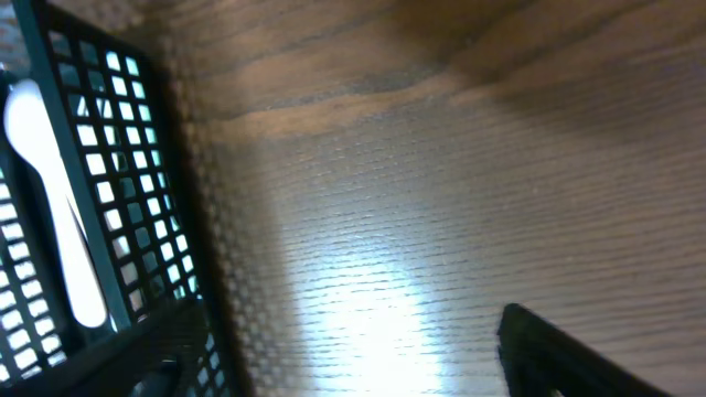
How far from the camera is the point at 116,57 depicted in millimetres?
175

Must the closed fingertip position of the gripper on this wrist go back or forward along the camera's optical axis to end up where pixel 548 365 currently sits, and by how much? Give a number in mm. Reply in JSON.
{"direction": "back", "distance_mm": 22}

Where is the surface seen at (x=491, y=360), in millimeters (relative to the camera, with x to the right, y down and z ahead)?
(79, 91, 199)

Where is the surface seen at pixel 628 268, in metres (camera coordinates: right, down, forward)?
(0.137, 0.035, 0.174)

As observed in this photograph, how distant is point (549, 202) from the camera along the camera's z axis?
176mm

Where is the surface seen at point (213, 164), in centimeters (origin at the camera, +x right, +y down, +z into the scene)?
(-8.1, -1.9, 21.3)

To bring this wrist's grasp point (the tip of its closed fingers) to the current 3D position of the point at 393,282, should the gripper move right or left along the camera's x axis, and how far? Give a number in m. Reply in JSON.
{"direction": "right", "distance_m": 0.025}

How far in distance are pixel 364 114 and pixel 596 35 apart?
4.33 inches

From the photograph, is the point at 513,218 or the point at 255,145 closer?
the point at 513,218

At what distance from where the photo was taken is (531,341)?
0.079 metres

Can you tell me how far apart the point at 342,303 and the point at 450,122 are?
11.9cm

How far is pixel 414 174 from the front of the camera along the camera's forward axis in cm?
18.8

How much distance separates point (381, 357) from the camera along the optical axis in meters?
0.214

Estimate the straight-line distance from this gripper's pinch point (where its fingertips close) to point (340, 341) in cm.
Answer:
13.4

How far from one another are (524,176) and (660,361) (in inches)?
4.57

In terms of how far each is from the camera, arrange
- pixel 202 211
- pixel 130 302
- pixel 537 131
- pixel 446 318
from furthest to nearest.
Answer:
pixel 202 211, pixel 446 318, pixel 537 131, pixel 130 302

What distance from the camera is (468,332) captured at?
199 millimetres

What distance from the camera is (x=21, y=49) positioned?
18.8cm

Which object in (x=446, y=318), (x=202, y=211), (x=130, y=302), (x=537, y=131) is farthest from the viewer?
(x=202, y=211)

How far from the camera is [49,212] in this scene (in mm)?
226

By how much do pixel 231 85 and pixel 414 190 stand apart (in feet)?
0.386

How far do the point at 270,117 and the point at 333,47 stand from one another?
51mm

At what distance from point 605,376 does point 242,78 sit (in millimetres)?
198

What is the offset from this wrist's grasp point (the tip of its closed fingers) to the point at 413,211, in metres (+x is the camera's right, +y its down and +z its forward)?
(0.034, -0.027, 0.097)

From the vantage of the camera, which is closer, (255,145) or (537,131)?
(537,131)

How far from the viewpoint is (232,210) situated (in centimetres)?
21.7

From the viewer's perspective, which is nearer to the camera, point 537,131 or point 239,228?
point 537,131
